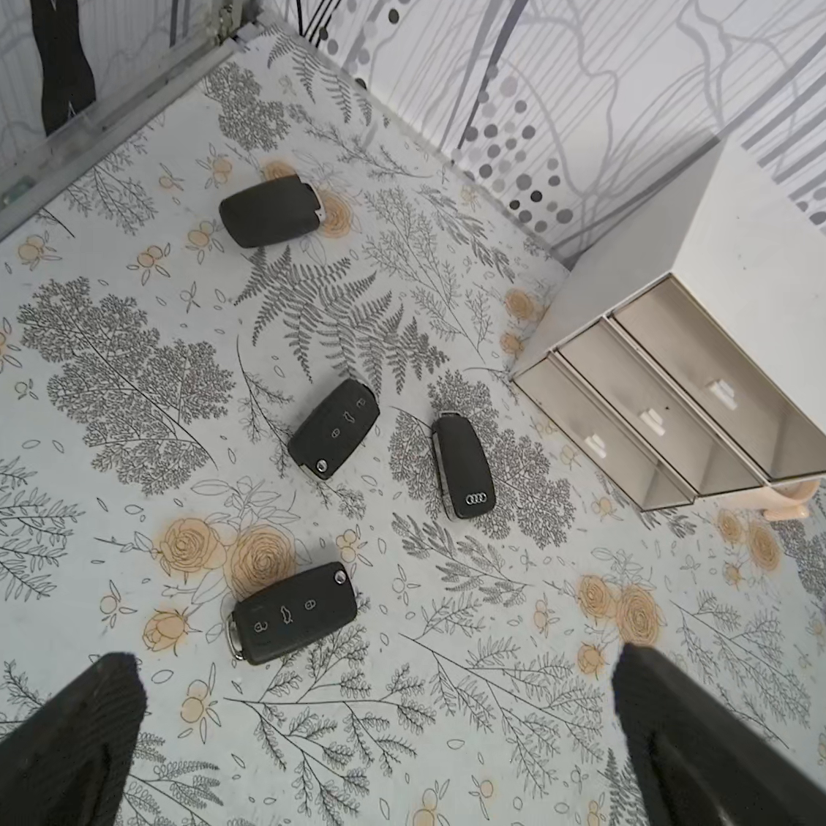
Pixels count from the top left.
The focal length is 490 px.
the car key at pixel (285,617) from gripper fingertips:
18.3 cm.
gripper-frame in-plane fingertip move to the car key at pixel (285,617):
Left by 4.4 cm, then down by 13.0 cm.
